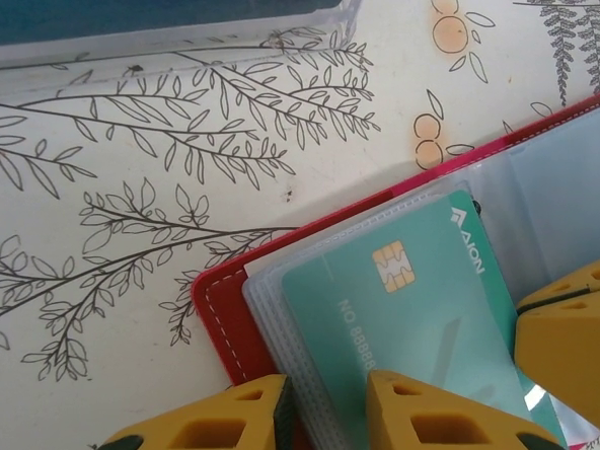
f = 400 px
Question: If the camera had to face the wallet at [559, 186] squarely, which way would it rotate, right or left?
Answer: Right

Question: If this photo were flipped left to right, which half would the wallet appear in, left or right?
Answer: Left

